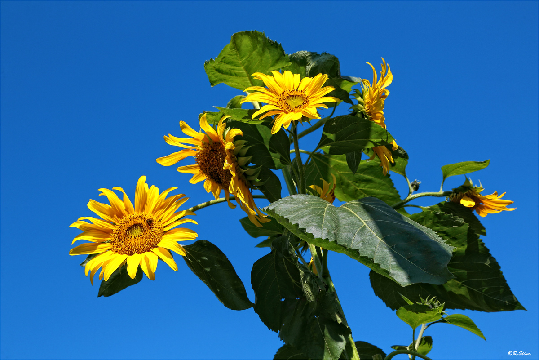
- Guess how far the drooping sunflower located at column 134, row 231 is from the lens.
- About 26.5 inches
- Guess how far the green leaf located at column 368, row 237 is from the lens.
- About 23.0 inches
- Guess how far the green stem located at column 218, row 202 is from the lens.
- About 28.1 inches
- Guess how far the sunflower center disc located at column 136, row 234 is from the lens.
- About 26.3 inches
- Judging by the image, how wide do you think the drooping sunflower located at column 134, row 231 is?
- About 5.8 inches
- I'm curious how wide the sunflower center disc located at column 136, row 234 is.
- About 2.4 inches
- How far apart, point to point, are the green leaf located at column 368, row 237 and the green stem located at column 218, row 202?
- About 8.2 inches
